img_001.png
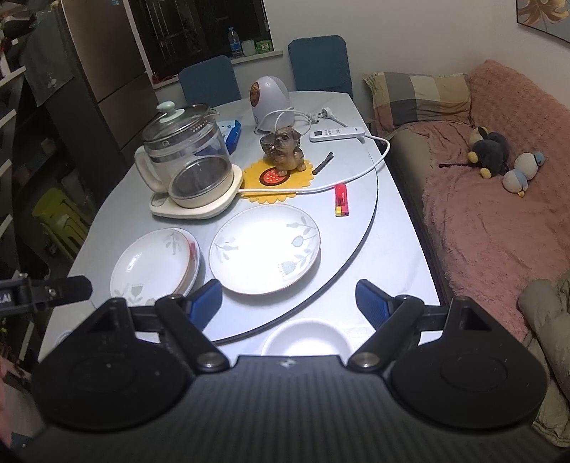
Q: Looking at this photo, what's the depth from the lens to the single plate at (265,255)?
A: About 1.5 feet.
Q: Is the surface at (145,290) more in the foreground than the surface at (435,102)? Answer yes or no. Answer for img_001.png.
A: Yes.
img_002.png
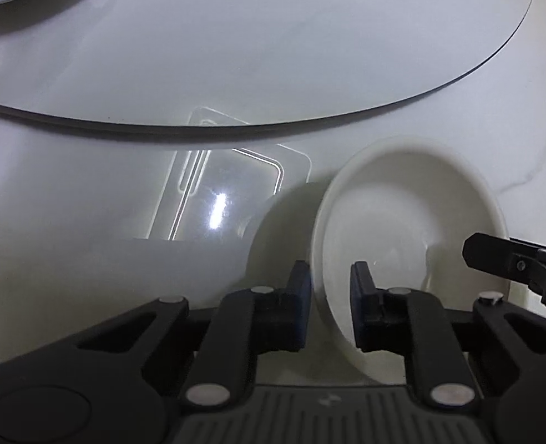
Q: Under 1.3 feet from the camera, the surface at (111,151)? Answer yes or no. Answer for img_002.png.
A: Yes.
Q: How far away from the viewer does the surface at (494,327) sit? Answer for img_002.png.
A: Maybe 0.3 feet.
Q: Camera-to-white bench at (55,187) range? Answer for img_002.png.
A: Estimated at 0.6 feet.
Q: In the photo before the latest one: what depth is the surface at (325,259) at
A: The surface at (325,259) sits about 1.4 feet away.
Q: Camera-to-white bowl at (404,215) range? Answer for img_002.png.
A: Approximately 0.7 feet.
